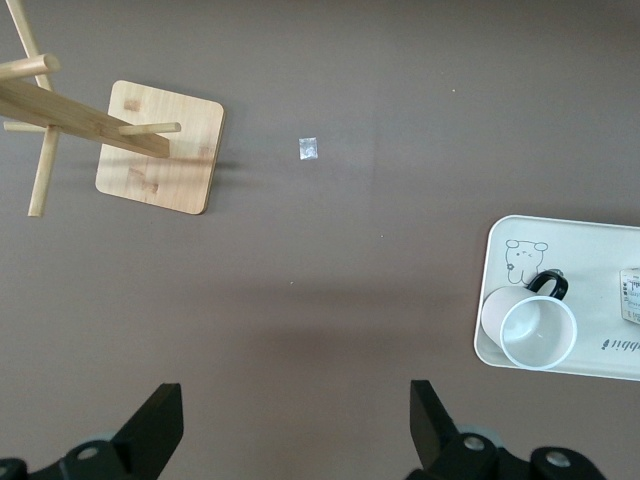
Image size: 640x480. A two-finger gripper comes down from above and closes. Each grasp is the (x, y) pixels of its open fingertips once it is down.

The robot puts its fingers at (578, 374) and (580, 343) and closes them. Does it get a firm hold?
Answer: No

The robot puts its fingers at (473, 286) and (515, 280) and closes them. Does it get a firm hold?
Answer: No

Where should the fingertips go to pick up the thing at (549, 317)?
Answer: [[525, 309], [526, 278]]

